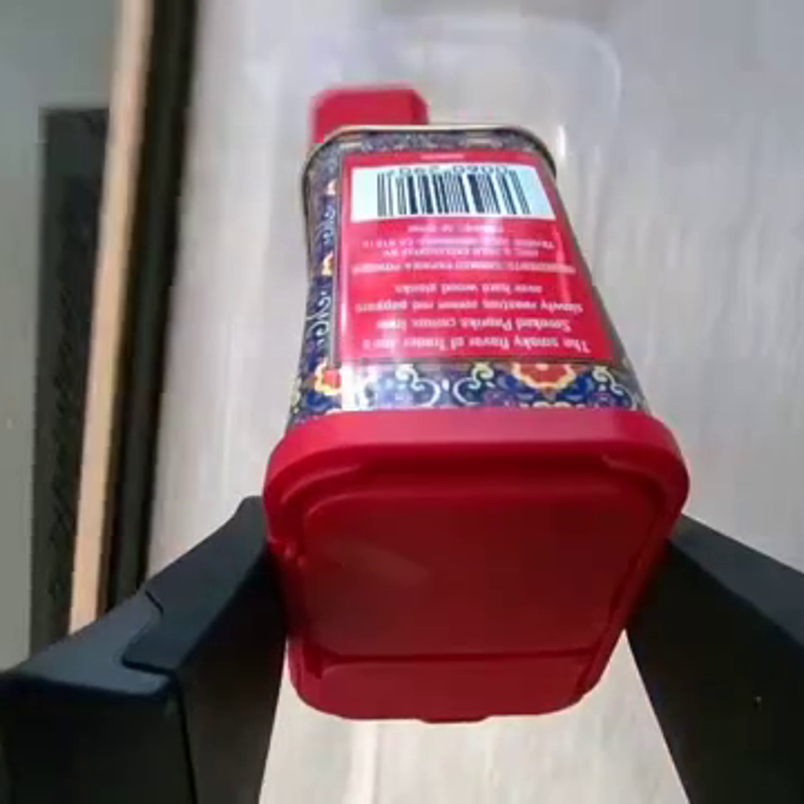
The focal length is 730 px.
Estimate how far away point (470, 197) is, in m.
0.098
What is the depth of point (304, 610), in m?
0.085
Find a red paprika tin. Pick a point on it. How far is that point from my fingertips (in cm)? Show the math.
Where the fingertips would meet: at (451, 535), depth ≈ 11.0 cm
Red paprika tin: at (461, 447), depth ≈ 6.9 cm
Ahead = object depth − fingertip depth = 6.9 − 11.0 = -4.1 cm
Right of the fingertips ≈ -0.3 cm
Down from the fingertips ≈ -1.5 cm
Distance = √(ahead² + right² + down²) = √((-4.1)² + (-0.3)² + (-1.5)²) = 4.4 cm
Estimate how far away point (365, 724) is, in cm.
38.4
